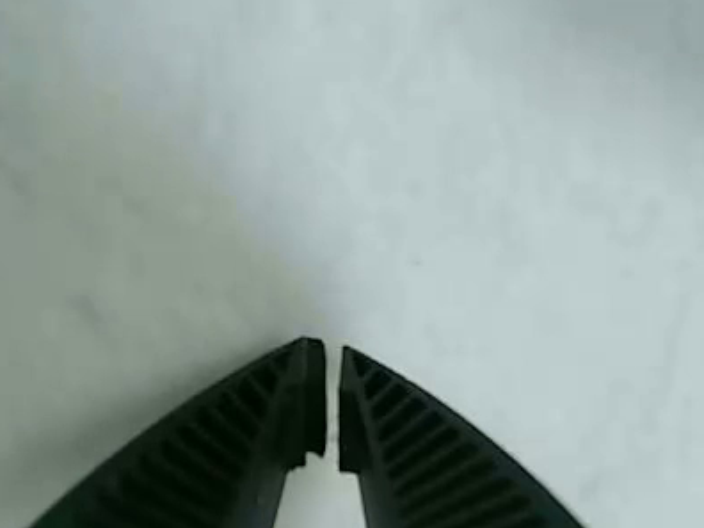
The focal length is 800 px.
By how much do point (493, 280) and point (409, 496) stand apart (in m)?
0.048

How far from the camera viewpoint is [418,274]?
13.1cm

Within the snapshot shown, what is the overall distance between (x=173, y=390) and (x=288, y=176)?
3.8cm

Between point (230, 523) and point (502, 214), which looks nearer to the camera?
point (230, 523)

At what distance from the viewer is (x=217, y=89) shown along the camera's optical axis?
12.5cm

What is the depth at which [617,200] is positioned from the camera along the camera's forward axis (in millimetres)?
135

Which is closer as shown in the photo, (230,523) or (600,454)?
(230,523)

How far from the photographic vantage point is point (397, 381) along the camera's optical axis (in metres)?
0.116

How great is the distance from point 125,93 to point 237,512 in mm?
66

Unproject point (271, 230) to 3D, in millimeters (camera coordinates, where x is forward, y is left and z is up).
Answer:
(127, 13, 5)

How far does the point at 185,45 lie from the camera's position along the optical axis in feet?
0.406

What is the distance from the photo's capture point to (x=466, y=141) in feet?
0.428

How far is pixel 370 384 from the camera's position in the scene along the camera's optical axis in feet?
0.385

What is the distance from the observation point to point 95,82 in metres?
0.122

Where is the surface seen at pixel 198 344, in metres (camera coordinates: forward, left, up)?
(0.127, 0.024, -0.013)

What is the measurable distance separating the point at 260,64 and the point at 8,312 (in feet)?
0.177

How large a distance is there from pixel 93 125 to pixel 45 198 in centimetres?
1.3

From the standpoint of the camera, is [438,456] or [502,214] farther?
[502,214]

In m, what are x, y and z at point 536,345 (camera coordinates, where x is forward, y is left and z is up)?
(0.134, -0.031, -0.014)

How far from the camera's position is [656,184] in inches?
5.33
